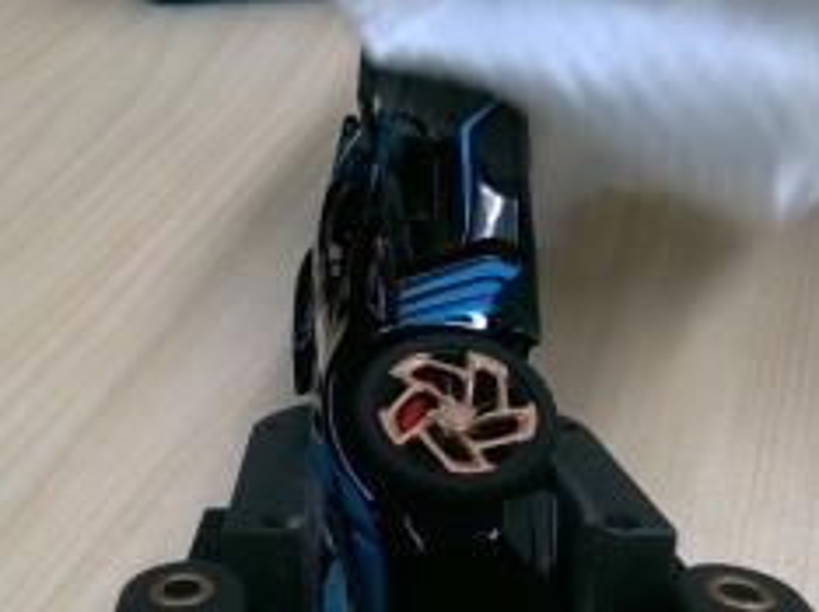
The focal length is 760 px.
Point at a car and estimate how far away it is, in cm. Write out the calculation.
Pixel: (414, 337)
Opposite edges: (313, 454), (553, 430)
Span in the image = √((553 - 313)² + (454 - 430)²) = 241 px
True span ≈ 2.7 cm
Depth = focal length · true span / span in the image = 760 · 2.7 / 241 = 8.5 cm
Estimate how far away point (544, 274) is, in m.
0.187
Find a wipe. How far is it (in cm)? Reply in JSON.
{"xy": [677, 92], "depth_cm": 12.7}
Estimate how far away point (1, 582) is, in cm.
14.4
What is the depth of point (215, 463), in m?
0.158
